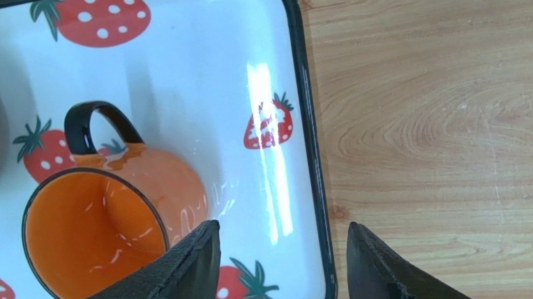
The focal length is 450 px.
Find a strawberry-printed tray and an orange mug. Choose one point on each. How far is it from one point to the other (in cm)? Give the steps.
Strawberry-printed tray: pixel (169, 40), depth: about 30.2 cm
Orange mug: pixel (116, 207), depth: about 32.7 cm
Difference in the image plane: about 12.2 cm
Depth difference = 32.7 - 30.2 = 2.5 cm
Total distance = sqrt(difference in the image plane^2 + depth difference^2) = sqrt(12.2^2 + 2.5^2) = 12.5 cm
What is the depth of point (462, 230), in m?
0.314
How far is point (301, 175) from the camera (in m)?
0.313
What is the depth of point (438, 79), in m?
0.292
